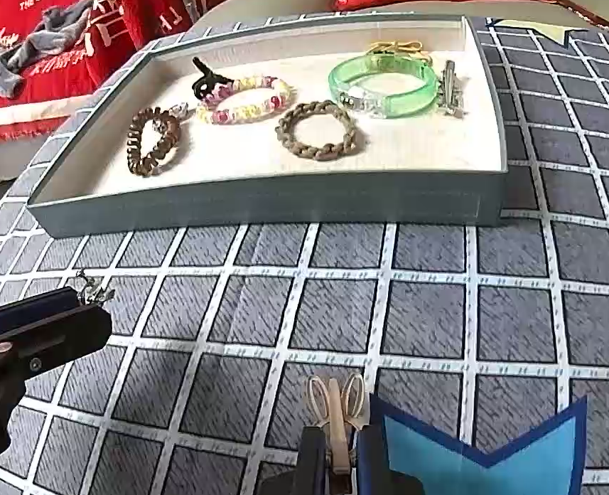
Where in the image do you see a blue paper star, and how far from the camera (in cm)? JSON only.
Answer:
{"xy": [498, 478], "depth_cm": 12.7}

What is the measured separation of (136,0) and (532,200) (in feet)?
2.876

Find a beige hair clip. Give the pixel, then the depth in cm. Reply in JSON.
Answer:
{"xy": [338, 414], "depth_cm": 13.1}

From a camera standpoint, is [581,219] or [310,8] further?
[310,8]

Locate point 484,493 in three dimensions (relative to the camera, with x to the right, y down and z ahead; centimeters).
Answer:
(6.3, 8.3, 12.4)

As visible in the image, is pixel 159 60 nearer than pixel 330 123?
No

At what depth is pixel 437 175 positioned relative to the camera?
18.3 cm

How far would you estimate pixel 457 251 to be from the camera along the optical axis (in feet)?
0.639

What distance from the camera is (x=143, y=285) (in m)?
0.225

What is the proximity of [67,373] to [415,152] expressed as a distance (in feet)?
0.742

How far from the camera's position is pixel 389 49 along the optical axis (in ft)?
1.103

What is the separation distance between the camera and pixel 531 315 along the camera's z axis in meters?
0.166

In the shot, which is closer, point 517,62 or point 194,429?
point 194,429

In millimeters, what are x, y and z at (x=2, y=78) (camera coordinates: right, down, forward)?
(-898, -554, 1014)

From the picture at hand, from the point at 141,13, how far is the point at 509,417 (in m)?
0.948

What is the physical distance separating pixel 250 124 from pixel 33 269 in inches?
7.16

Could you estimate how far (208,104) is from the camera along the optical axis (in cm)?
32.6

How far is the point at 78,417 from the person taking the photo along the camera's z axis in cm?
18.1

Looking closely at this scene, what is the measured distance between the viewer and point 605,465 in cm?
11.7
